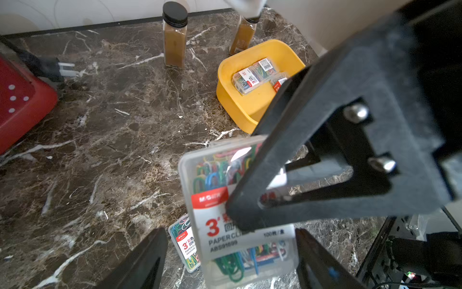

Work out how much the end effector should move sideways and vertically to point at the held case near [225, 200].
Move 0.002 m left and 0.032 m up to align with the held case near [225, 200].
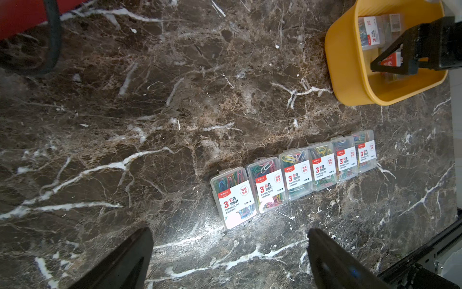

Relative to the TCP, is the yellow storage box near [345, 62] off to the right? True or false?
true
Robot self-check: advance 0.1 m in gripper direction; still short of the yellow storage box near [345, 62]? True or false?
true
